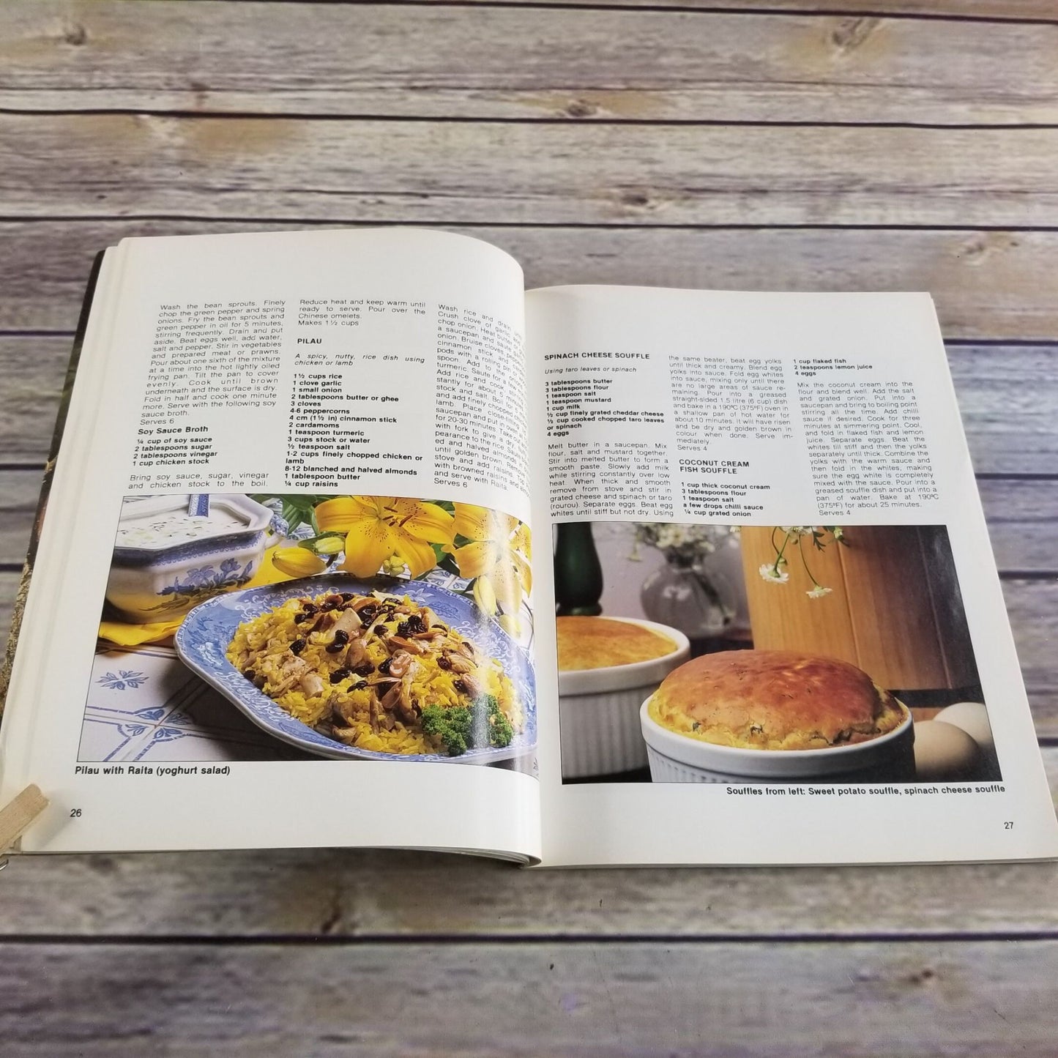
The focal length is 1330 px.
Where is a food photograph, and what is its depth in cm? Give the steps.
Position in the image: (313, 632)
Edges: (100, 636), (532, 630)
Span in the image = √((532 − 100)² + (636 − 630)²) = 432 px
Actual span ≈ 17.0 cm
Distance = focal length × actual span ÷ span in the image = 1330 × 17.0 ÷ 432 = 52.3 cm
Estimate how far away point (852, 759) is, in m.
0.523
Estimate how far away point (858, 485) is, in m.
0.586
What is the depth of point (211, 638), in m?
0.517
